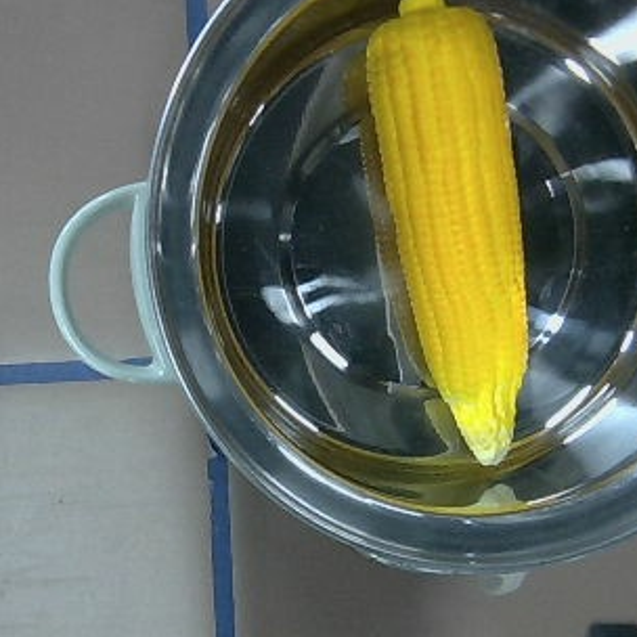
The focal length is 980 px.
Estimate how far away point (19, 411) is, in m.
0.474
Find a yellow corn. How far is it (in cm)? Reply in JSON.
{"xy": [451, 210], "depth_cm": 37.2}
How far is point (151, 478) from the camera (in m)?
0.479
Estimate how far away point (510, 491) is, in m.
0.388
